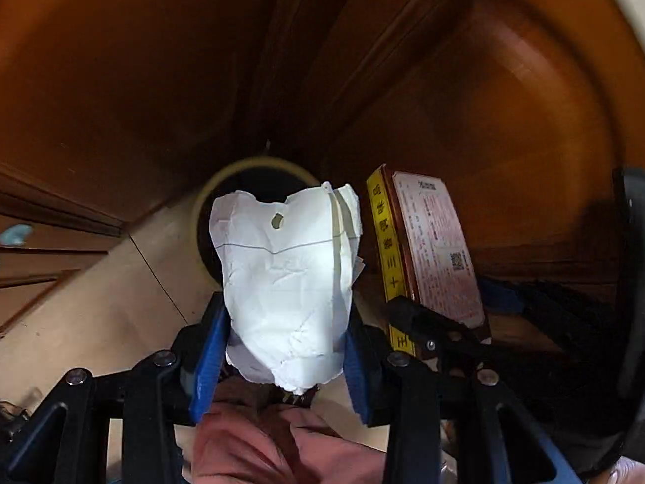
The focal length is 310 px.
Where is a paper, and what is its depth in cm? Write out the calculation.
Pixel: (286, 273)
Endpoints: (224, 297), (352, 285)
Apparent size = √((352 − 224)² + (297 − 285)²) = 129 px
Physical size ≈ 4.4 cm
Depth = focal length × physical size / apparent size = 310 × 4.4 / 129 = 10.6 cm
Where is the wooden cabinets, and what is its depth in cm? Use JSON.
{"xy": [92, 53], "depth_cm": 11.8}
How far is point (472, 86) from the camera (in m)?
0.180
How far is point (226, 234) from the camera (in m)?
0.113
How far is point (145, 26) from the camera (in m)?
0.128
